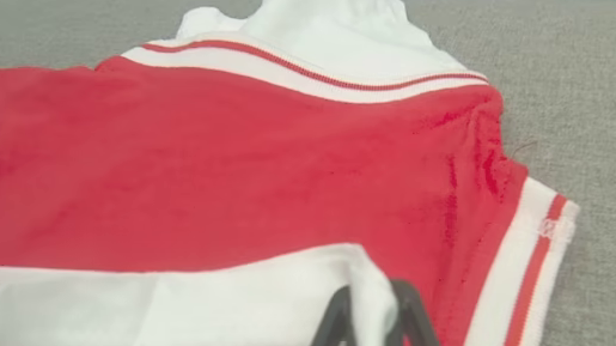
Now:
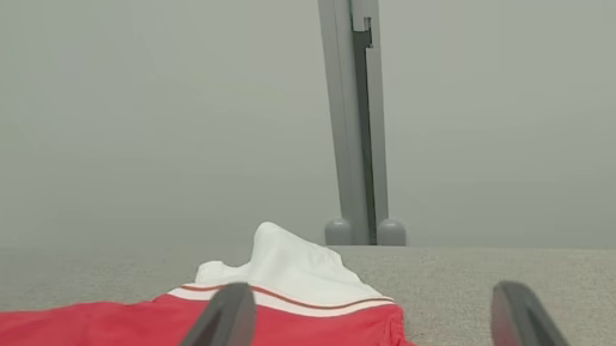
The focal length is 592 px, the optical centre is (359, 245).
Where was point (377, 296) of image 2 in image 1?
[458, 70]
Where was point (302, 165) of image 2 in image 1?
out of view
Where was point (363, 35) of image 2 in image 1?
out of view
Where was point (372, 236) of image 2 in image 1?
out of view
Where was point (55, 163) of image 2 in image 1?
out of view
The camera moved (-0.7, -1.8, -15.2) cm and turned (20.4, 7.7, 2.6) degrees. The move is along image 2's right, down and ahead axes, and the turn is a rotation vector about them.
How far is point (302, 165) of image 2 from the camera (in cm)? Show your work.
Same point in image 1: out of view, so can't triangulate
Estimated depth ≈ 80.1 cm
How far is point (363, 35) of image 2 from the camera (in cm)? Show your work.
Same point in image 1: out of view, so can't triangulate
Estimated depth ≈ 71.3 cm
